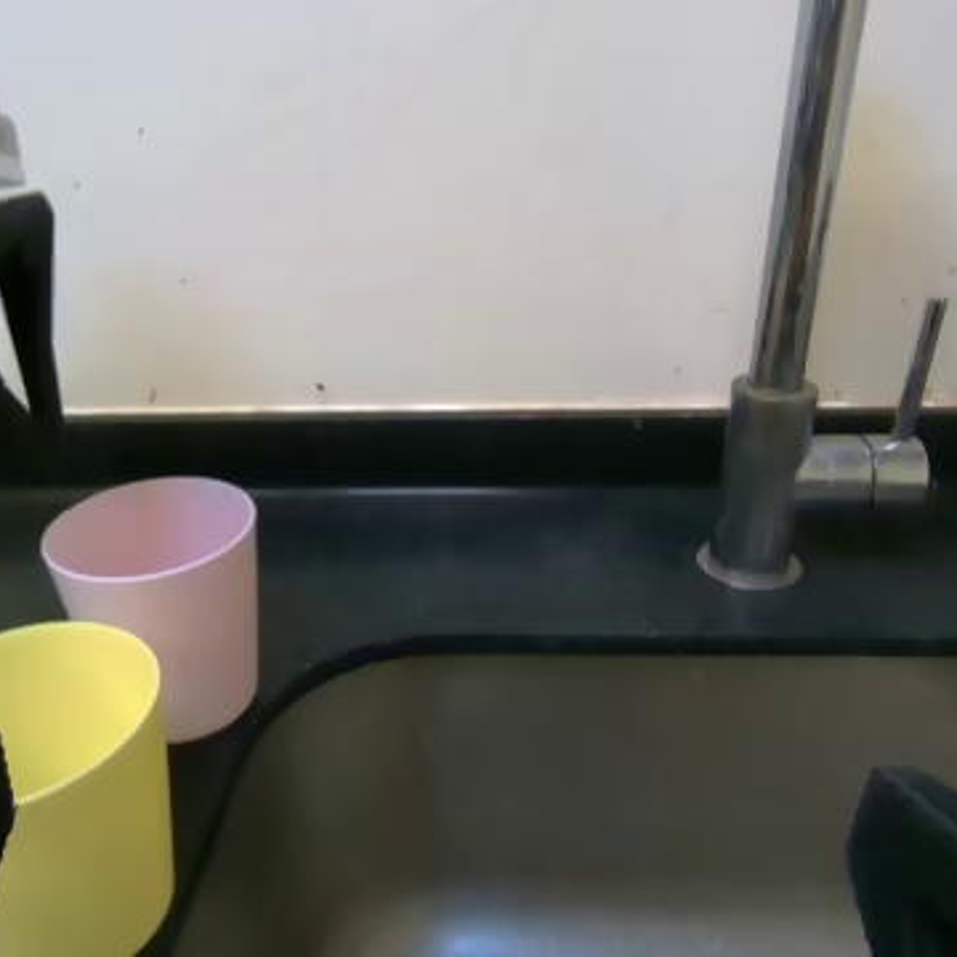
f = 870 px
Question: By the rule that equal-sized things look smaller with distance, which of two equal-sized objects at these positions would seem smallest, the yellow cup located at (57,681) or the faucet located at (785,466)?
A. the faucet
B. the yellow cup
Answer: A. the faucet

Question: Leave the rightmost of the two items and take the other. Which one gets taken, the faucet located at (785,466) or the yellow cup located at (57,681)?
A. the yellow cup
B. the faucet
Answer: A. the yellow cup

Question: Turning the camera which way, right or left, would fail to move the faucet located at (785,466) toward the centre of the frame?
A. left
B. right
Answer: A. left

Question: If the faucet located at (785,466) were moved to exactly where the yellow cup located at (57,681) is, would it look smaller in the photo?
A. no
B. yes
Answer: A. no

